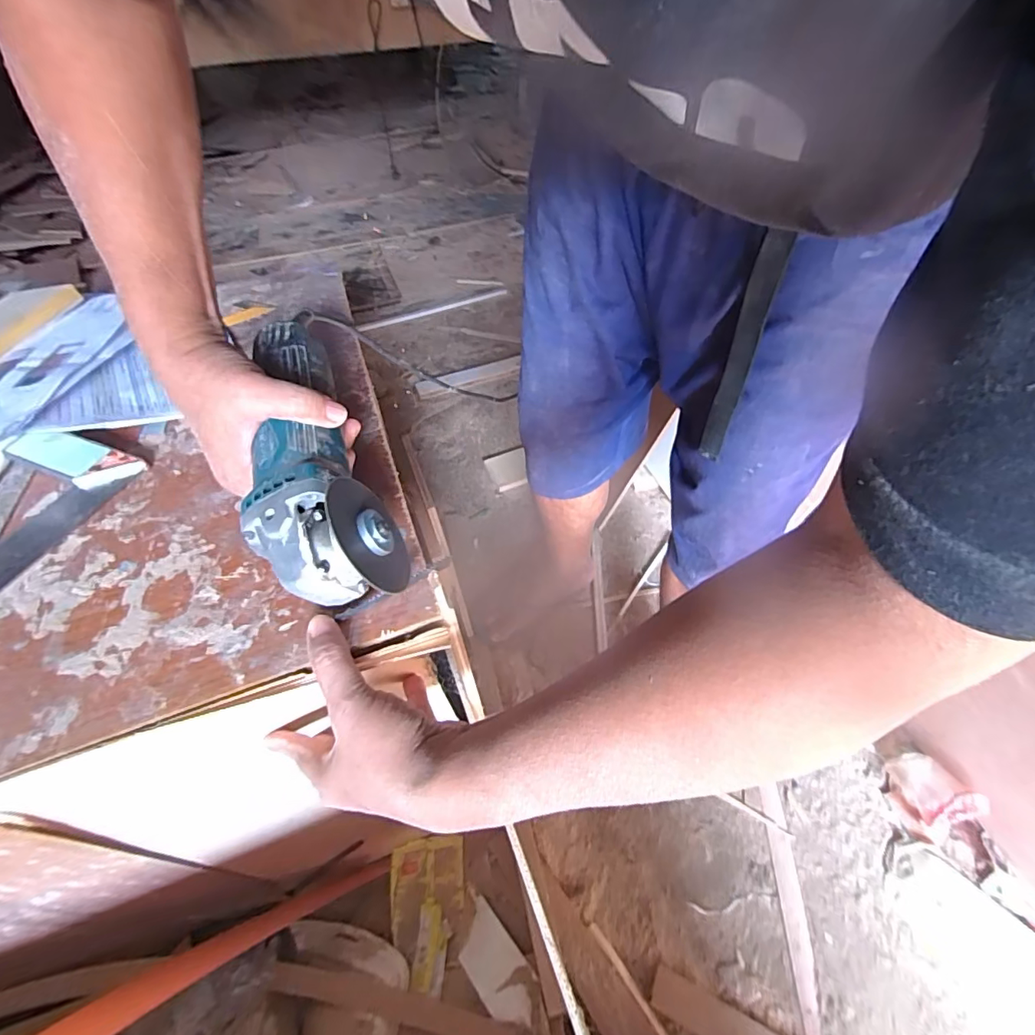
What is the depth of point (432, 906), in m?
0.682
